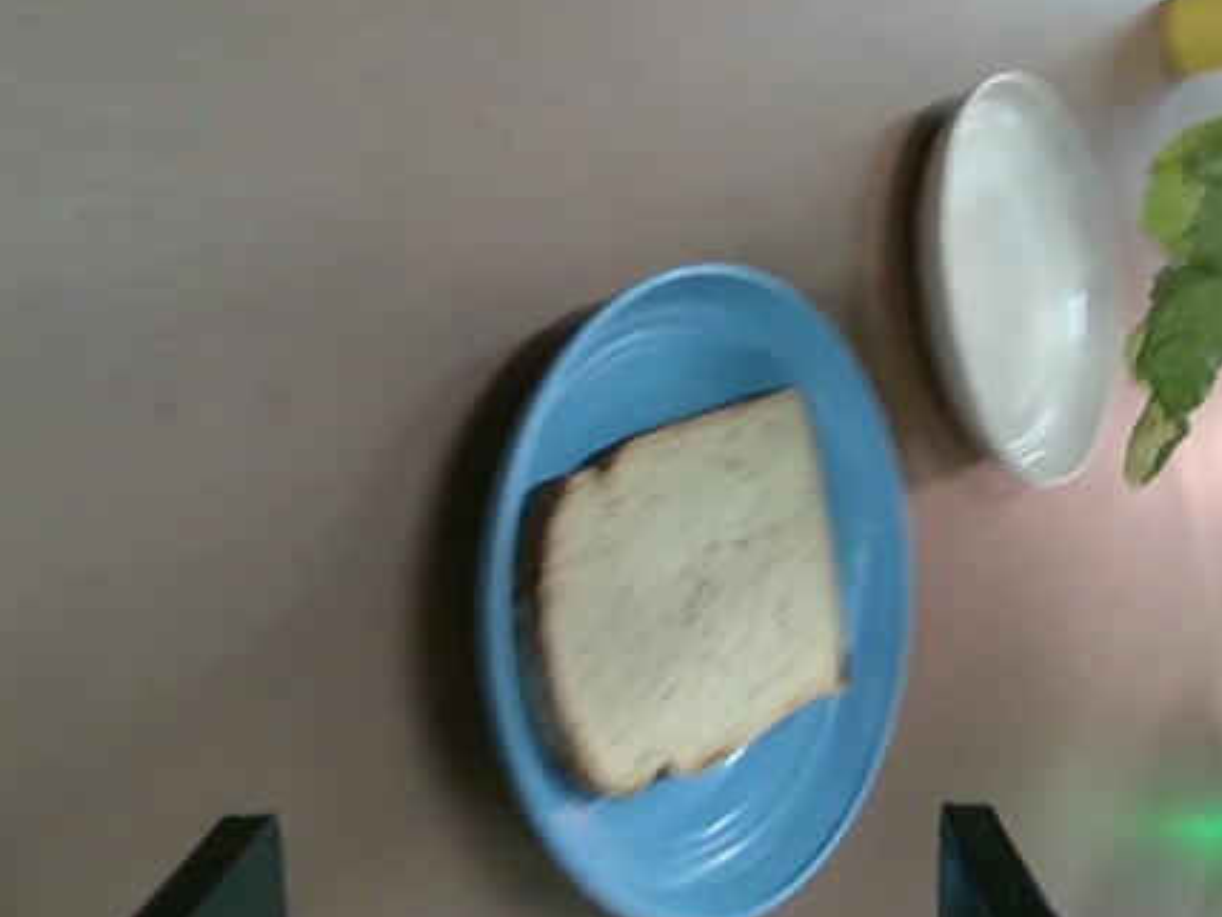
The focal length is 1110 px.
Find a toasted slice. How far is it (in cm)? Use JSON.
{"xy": [689, 624], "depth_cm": 33.5}
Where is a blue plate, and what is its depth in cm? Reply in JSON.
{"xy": [689, 858], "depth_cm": 33.9}
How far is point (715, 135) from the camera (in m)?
0.392
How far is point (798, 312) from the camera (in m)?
0.375
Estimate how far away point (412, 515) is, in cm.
28.4
